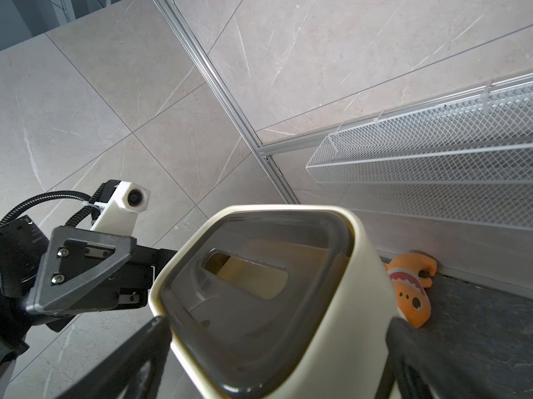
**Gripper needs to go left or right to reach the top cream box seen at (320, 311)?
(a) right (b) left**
(a)

